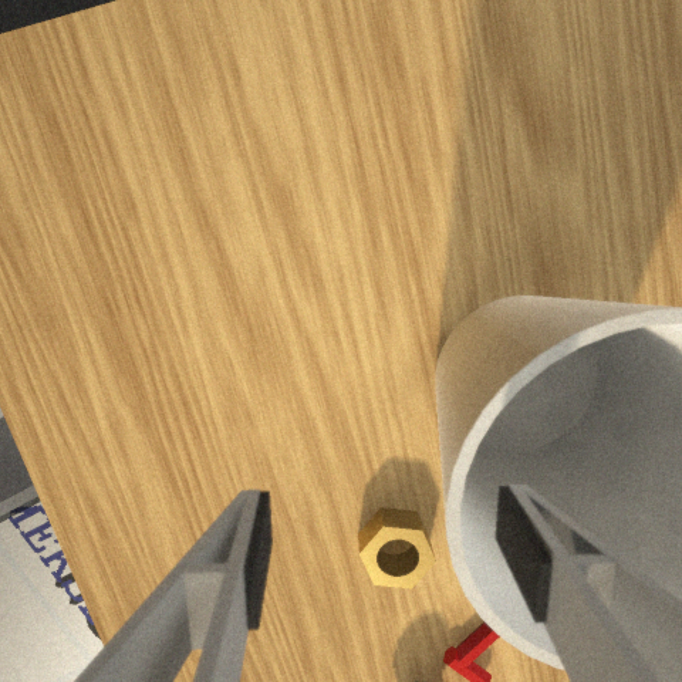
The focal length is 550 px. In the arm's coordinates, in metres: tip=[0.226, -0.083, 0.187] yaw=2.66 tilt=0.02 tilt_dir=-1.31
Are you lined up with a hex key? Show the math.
Hex key: pixel (469, 652)
Going straight down, the gripper lands at: (362, 367)
Error right in the picture ≈ 0.043 m
Error up in the picture ≈ -0.122 m
Picture right, in the arm's axes = (cos(yaw), sin(yaw)) = (cos(2.66), sin(2.66)) = (-0.886, 0.463)
Picture up, in the arm's axes = (-sin(yaw), cos(yaw)) = (-0.463, -0.886)
Move = error right × picture right + error up × picture up = 0.043 × (-0.886, 0.463) + (-0.122) × (-0.463, -0.886) = (0.018, 0.128) m
New position = tip + move = (0.226, -0.083) + (0.018, 0.128) = (0.244, 0.045) m
Distance to move = √(0.018² + 0.128²) = 0.129 m
Lined up (within 0.02 m)? 0.129 ≥ 0.02, so no
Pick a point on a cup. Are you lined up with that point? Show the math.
Cup: pixel (648, 453)
Going straight down, the gripper lands at: (362, 367)
Error right in the picture ≈ 0.087 m
Error up in the picture ≈ -0.018 m
Picture right, in the arm's axes = (cos(yaw), sin(yaw)) = (cos(2.66), sin(2.66)) = (-0.886, 0.463)
Picture up, in the arm's axes = (-sin(yaw), cos(yaw)) = (-0.463, -0.886)
Move = error right × picture right + error up × picture up = 0.087 × (-0.886, 0.463) + (-0.018) × (-0.463, -0.886) = (-0.069, 0.056) m
New position = tip + move = (0.226, -0.083) + (-0.069, 0.056) = (0.157, -0.027) m
Distance to move = √((-0.069)² + 0.056²) = 0.089 m
Lined up (within 0.02 m)? 0.089 ≥ 0.02, so no
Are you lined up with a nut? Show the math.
Nut: pixel (401, 563)
Going straight down, the gripper lands at: (362, 367)
Error right in the picture ≈ 0.014 m
Error up in the picture ≈ -0.079 m
Picture right, in the arm's axes = (cos(yaw), sin(yaw)) = (cos(2.66), sin(2.66)) = (-0.886, 0.463)
Picture up, in the arm's axes = (-sin(yaw), cos(yaw)) = (-0.463, -0.886)
Move = error right × picture right + error up × picture up = 0.014 × (-0.886, 0.463) + (-0.079) × (-0.463, -0.886) = (0.024, 0.076) m
New position = tip + move = (0.226, -0.083) + (0.024, 0.076) = (0.250, -0.007) m
Distance to move = √(0.024² + 0.076²) = 0.080 m
Lined up (within 0.02 m)? 0.080 ≥ 0.02, so no
